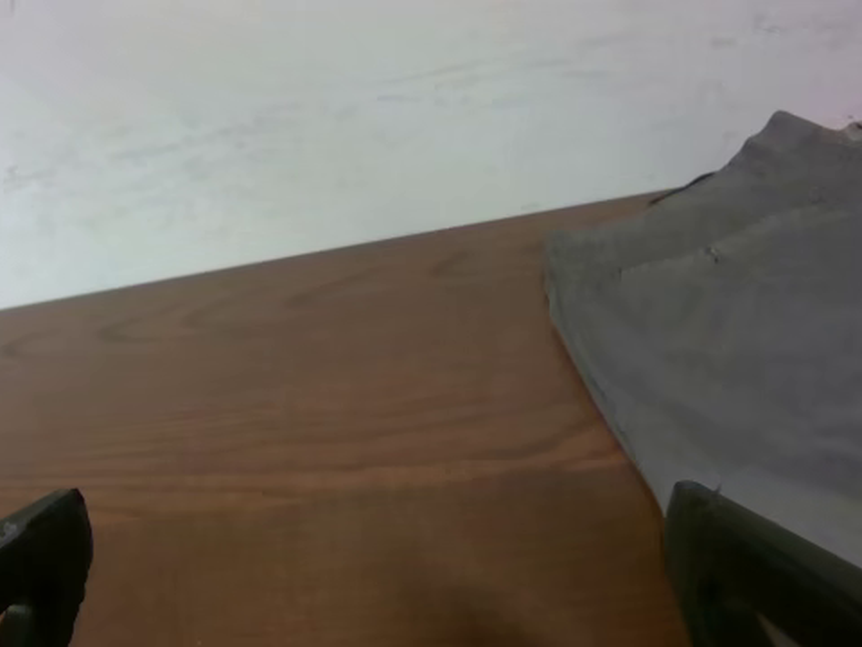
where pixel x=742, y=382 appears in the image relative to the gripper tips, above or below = Above.
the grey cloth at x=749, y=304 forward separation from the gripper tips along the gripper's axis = 24 cm.
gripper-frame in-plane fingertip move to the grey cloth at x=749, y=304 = Right by 22 cm, down by 6 cm.
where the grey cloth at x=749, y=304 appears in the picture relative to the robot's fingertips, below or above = Above.
